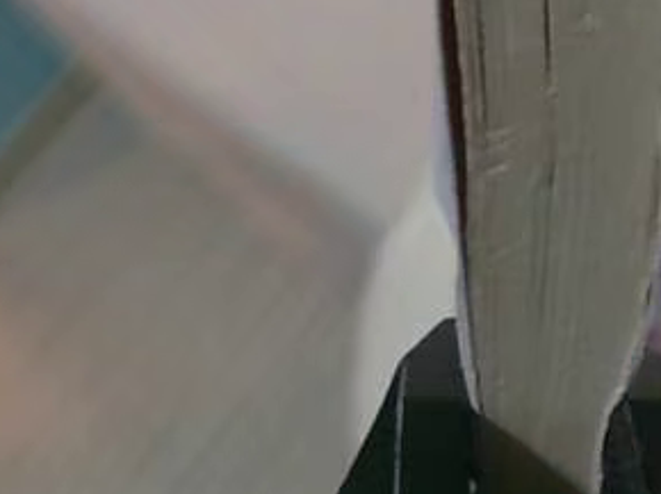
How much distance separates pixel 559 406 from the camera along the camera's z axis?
7.2 centimetres

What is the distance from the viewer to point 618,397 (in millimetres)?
72

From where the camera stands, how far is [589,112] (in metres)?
0.063

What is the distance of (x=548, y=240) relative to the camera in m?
0.067
